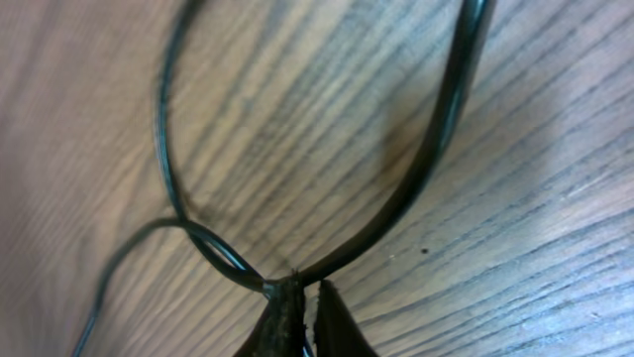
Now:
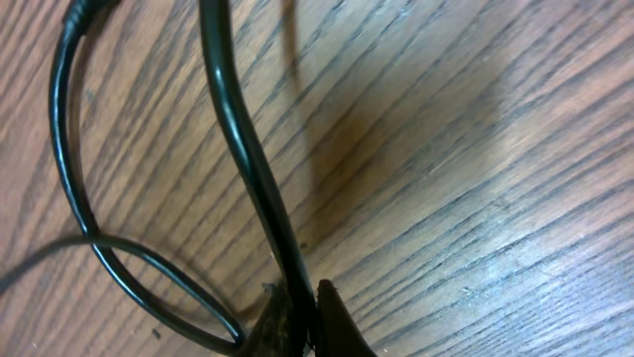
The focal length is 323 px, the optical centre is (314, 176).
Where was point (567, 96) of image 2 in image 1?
out of view
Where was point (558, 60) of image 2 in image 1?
out of view
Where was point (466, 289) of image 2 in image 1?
[595, 313]
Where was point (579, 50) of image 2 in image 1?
out of view
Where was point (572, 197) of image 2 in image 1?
out of view
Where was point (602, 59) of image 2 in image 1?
out of view
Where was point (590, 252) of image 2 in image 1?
out of view
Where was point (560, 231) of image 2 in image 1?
out of view
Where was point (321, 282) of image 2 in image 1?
on the gripper
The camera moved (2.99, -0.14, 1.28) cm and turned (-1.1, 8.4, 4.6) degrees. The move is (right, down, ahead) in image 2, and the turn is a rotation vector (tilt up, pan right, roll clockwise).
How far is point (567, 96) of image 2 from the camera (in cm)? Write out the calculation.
Match in image 1: out of view, so can't triangulate
Estimated depth ≈ 8.9 cm
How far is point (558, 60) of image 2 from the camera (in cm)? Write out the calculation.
Match in image 1: out of view, so can't triangulate
Estimated depth ≈ 8.7 cm
